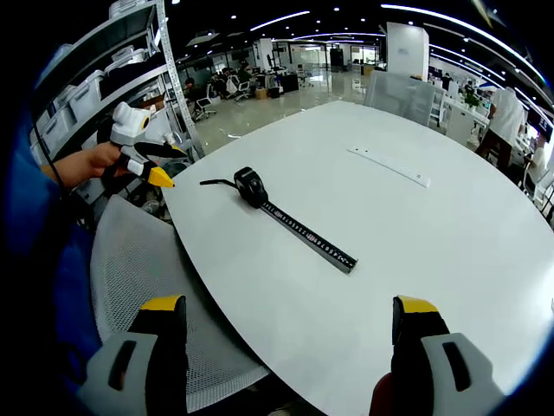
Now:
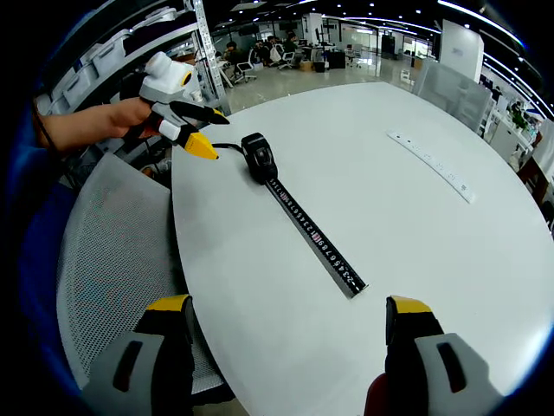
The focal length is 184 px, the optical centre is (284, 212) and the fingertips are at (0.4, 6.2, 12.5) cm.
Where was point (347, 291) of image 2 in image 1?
[344, 268]
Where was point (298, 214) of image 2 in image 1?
[292, 224]
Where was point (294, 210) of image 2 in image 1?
[289, 222]
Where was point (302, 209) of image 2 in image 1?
[294, 219]
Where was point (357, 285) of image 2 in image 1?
[350, 262]
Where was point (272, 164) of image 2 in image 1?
[262, 190]
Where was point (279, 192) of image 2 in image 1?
[273, 212]
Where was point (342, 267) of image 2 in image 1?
[335, 253]
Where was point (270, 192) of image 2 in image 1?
[265, 213]
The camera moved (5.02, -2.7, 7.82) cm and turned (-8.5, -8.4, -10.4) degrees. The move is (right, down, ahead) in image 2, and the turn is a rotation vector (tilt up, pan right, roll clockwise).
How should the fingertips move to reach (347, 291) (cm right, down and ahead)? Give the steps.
Match in image 1: (344, 268)
Lens distortion: large, but it has little effect on this depth
Corrected for the turn = (344, 268) rotated by (8.5, 8.4, 10.4) degrees = (363, 254)
Shift in y = 254 - 291 = -37 px
Pixels from centre = 254 - 212 = 42 px
Depth = (focal length * move down - pixels from centre * move ahead) / shift = (184 * (-2.7) - 42 * 7.82) / (-37) = (-496.8 - 328.44) / (-37) = -825.24 / (-37) = 22.3 cm
Right of the camera: about 8.6 cm
Down from the camera: about 10.7 cm
From the fingertips = (right, down, depth) - fingertips = (8.6, 10.7, 22.3) - (0.4, 6.2, 12.5) = (8.2, 4.5, 9.8) cm
Would closing now pinch that exact spot? no
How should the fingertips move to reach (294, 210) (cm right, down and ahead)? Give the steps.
Match in image 1: (289, 222)
Lens distortion: small
Corrected for the turn = (289, 222) rotated by (8.5, 8.4, 10.4) degrees = (317, 198)
Shift in x = 317 - 294 = 23 px
Pixels from centre = 317 - 284 = 33 px
Depth = (focal length * move right - pixels from centre * move ahead) / shift = (184 * 5.02 - 33 * 7.82) / 23 = (923.68 - 258.06) / 23 = 665.62 / 23 = 28.9 cm
Right of the camera = (x - centre x) * depth / focal length = (294 - 284) * 28.9 / 184 = 1.6 cm
Down from the camera = (y - centre y) * depth / focal length = (210 - 212) * 28.9 / 184 = -0.3 cm
From the fingertips = (right, down, depth) - fingertips = (1.6, -0.3, 28.9) - (0.4, 6.2, 12.5) = (1.2, -6.5, 16.4) cm
Would closing now pinch that exact spot? no
